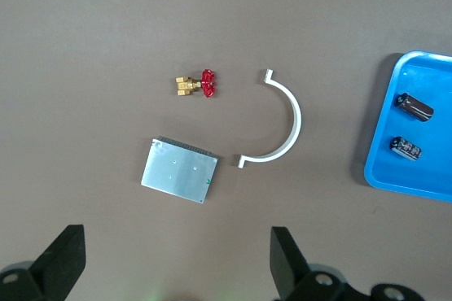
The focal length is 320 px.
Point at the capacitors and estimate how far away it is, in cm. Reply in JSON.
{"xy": [405, 148], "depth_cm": 58.8}
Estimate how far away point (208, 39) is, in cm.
60.4
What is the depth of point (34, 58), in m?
0.631
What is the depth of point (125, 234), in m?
0.690
